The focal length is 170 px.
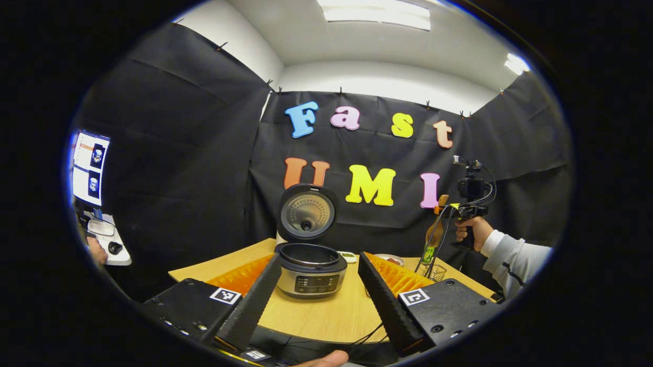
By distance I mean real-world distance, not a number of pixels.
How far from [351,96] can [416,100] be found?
619mm

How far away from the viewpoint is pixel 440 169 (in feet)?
3.549

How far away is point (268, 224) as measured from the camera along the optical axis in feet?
3.636

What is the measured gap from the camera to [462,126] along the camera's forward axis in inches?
42.25

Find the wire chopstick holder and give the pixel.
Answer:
(436, 270)

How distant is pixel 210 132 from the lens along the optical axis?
2.657ft

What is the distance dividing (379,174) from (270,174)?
787mm

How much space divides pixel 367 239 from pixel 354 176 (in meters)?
0.521

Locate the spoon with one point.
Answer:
(436, 235)

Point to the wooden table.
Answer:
(328, 315)

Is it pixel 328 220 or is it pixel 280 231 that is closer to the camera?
pixel 280 231

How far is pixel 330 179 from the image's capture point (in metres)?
1.178

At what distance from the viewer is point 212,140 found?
0.836 meters

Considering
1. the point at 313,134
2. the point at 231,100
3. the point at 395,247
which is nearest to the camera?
the point at 231,100

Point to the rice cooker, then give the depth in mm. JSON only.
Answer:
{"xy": [311, 276], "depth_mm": 360}

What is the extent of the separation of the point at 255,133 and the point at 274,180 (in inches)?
17.91

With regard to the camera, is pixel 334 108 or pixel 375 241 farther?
pixel 334 108

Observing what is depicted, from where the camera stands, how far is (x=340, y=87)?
1.255 m

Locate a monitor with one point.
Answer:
[88,173]

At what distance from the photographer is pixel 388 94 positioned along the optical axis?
125.9 cm

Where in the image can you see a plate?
[388,259]

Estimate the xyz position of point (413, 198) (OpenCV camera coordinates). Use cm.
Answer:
(63.2, 12.3, 110.1)

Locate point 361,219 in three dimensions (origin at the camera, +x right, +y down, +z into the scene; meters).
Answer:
(0.243, 0.283, 1.115)
